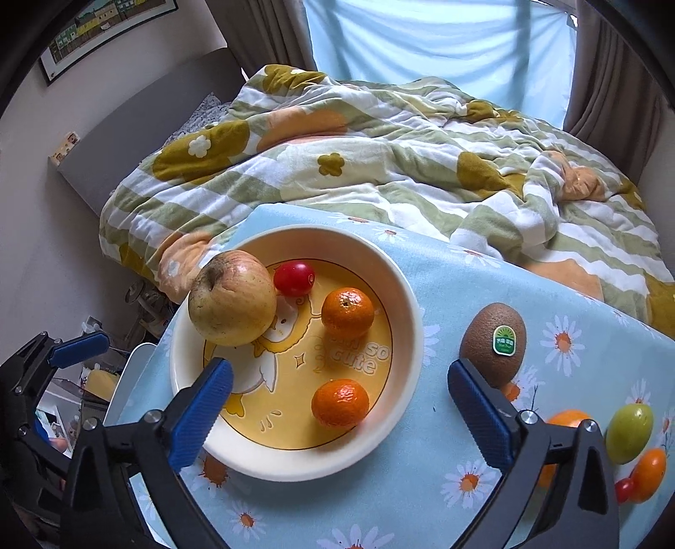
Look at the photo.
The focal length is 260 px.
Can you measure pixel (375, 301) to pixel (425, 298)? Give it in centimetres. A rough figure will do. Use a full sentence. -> The actual distance between pixel (375, 301) and pixel (425, 298) is close to 4cm.
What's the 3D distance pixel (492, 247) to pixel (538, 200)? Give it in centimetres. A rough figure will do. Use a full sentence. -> Pixel (538, 200) lies at a distance from pixel (492, 247) of about 19cm.
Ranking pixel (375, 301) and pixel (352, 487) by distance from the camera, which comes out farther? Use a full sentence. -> Of pixel (375, 301) and pixel (352, 487), the one sitting further away is pixel (375, 301).
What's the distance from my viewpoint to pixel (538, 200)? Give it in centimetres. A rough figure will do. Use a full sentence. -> Pixel (538, 200) is at a depth of 38cm.
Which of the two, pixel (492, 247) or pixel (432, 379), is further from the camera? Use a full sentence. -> As for pixel (492, 247) and pixel (432, 379), the farther away is pixel (492, 247).
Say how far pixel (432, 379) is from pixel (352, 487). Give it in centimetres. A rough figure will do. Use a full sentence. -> distance from pixel (432, 379) to pixel (352, 487) is roughly 10cm
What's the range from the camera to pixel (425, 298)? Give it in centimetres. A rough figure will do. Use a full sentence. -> The camera sees pixel (425, 298) at a depth of 21cm.
